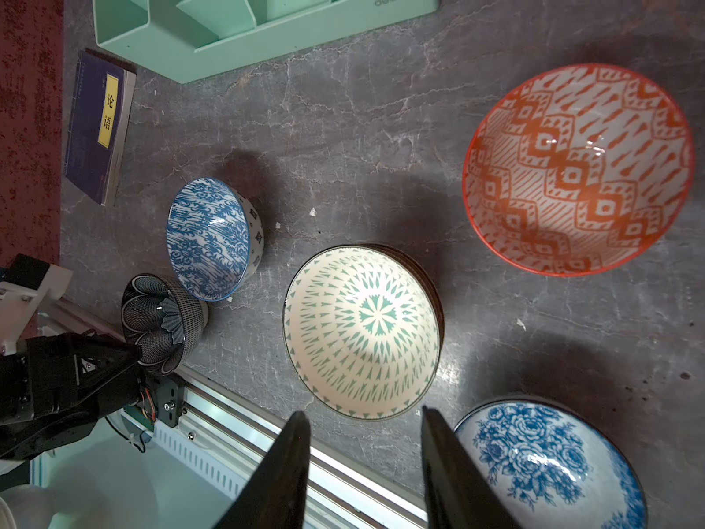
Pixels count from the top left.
* **camera depth of the orange-red bowl near (580, 169):** 0.21 meters.
* **which nearer the point at (183, 100) or the point at (694, 220):** The point at (694, 220).
* **extra camera distance the point at (175, 466) compared to the green-lattice bowl near (361, 330):** 0.20 meters.
